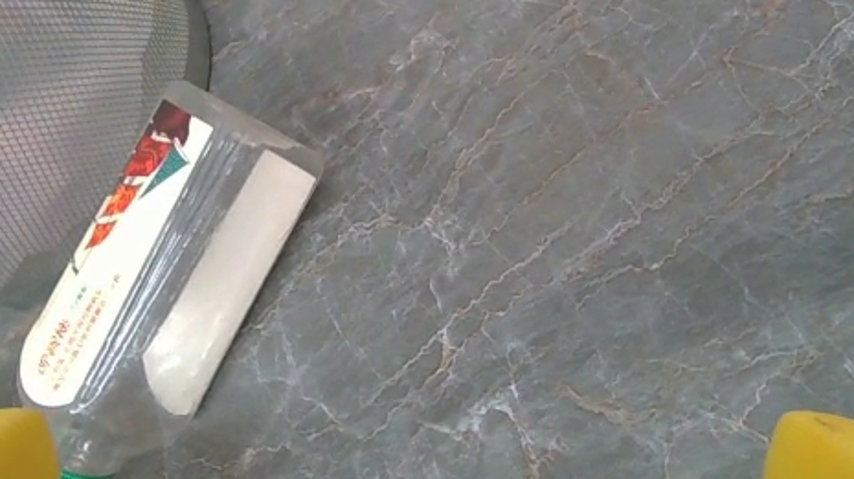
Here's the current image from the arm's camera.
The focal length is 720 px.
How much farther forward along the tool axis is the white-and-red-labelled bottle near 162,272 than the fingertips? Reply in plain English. Along the gripper's pointing direction, the white-and-red-labelled bottle near 162,272 lies ahead of the fingertips by 14.7 cm.
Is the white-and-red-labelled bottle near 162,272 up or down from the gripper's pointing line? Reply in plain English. To aim directly at the white-and-red-labelled bottle near 162,272, the end effector must shift, in its own frame, down.
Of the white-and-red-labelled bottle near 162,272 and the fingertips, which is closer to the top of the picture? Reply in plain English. The white-and-red-labelled bottle near 162,272 is nearer the top of the picture than the fingertips.
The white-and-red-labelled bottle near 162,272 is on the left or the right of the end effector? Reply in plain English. The white-and-red-labelled bottle near 162,272 lies to the gripper's left.
